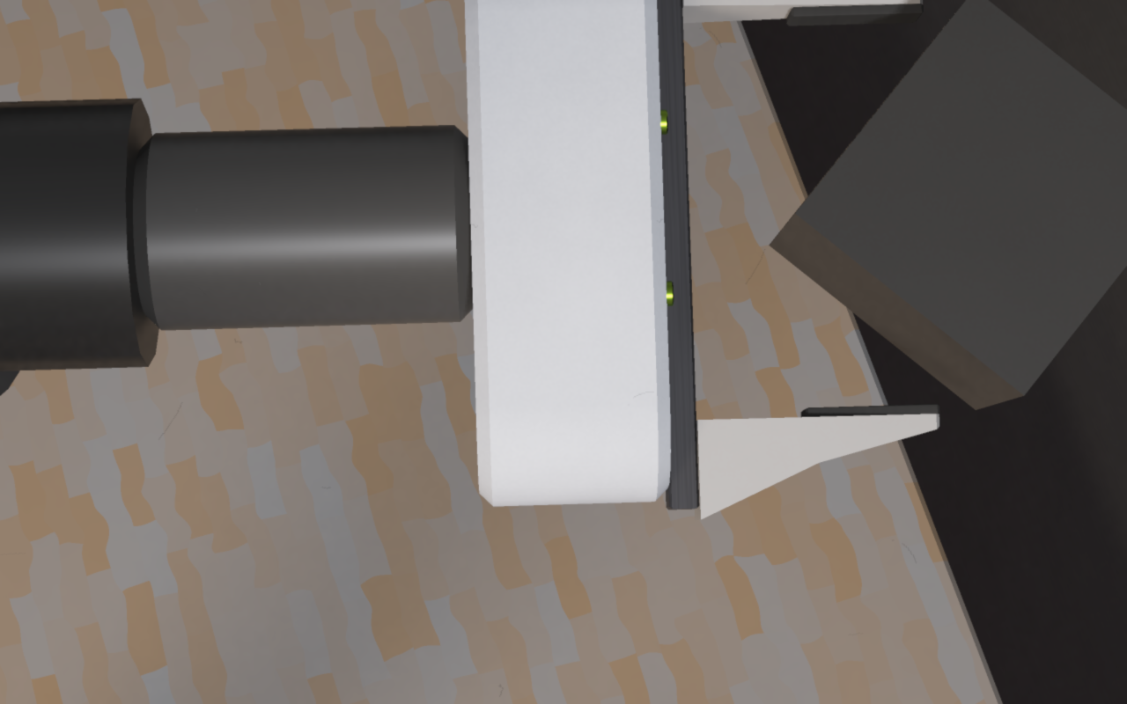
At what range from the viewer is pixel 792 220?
1.768 ft

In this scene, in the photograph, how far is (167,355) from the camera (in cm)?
95.0

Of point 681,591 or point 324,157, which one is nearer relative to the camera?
point 324,157

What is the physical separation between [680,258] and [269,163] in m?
0.084

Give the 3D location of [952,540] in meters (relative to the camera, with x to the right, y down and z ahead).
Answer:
(0.176, 0.085, 1.243)

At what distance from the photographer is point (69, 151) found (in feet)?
1.752

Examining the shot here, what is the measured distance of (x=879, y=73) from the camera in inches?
45.67

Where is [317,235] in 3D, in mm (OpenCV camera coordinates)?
(-48, -23, 537)

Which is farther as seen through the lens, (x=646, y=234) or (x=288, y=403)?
(x=288, y=403)

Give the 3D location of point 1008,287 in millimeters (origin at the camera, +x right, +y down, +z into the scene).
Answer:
(86, -12, 530)

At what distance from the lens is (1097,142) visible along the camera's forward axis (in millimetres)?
532

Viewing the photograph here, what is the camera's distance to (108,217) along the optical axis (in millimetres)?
530

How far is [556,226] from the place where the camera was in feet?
1.754

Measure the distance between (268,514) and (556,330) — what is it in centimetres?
40.8

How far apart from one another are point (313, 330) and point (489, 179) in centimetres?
42.7

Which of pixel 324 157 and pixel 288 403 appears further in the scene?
pixel 288 403

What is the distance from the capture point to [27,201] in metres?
0.529

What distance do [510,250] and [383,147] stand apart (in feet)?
0.112

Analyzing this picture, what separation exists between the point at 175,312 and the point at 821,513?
42.0 cm

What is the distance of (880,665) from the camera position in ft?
2.964

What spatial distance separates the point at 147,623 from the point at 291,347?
110 mm
